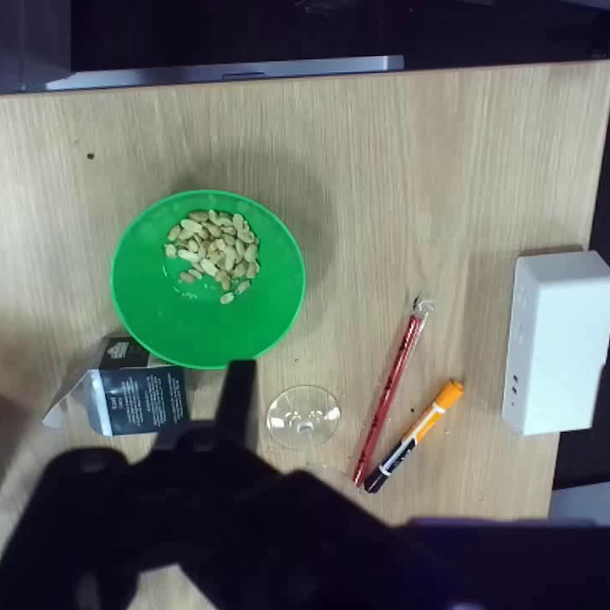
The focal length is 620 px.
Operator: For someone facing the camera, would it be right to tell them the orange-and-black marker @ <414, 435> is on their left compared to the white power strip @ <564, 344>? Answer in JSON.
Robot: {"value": "no"}
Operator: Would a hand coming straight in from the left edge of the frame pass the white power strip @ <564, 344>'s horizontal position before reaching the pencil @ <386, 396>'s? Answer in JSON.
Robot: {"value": "no"}
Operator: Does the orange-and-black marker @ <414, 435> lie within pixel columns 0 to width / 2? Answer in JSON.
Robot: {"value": "no"}
